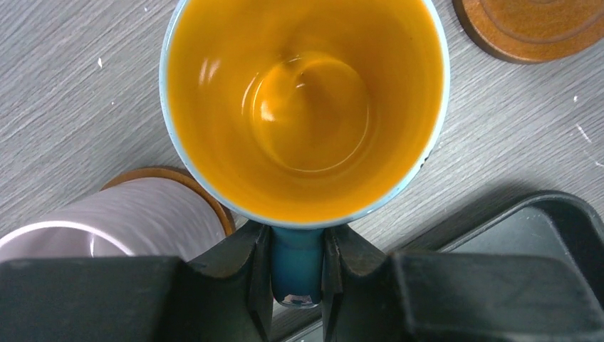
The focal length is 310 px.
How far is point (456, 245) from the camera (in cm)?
22.0
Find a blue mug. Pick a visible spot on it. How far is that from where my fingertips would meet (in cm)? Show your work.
Where the fingertips would meet: pixel (296, 210), depth: about 14.9 cm
Blue mug: pixel (305, 82), depth: about 13.9 cm
Ahead = object depth - fingertip depth = 13.9 - 14.9 = -1.0 cm
Right of the fingertips: about 0.4 cm
Down from the fingertips: about -5.9 cm
Total distance = sqrt(ahead^2 + right^2 + down^2) = sqrt((-1.0)^2 + 0.4^2 + (-5.9)^2) = 6.0 cm
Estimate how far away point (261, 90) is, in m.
0.135
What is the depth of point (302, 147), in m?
0.139
